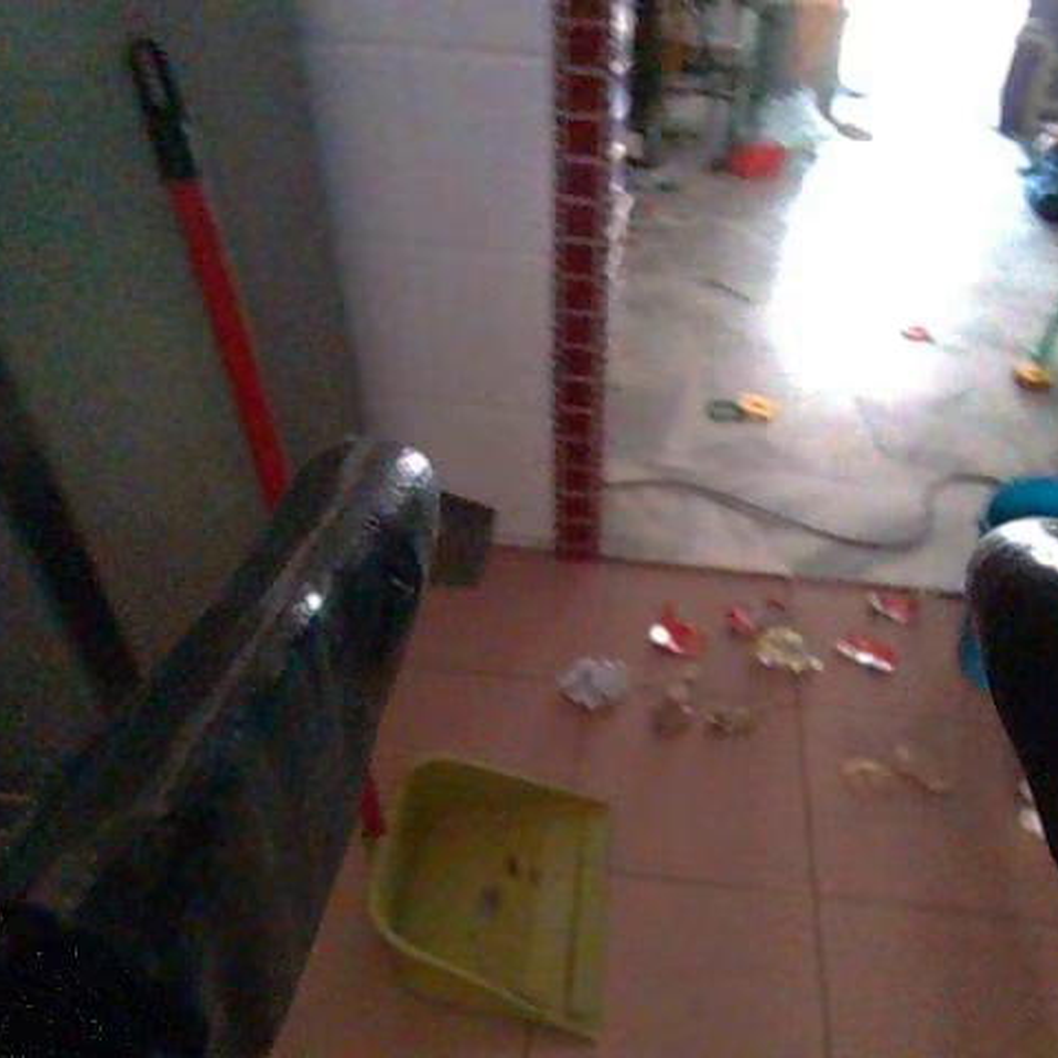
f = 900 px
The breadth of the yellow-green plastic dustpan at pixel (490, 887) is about 0.248 m.
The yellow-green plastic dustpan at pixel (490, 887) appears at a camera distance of 0.931 m.
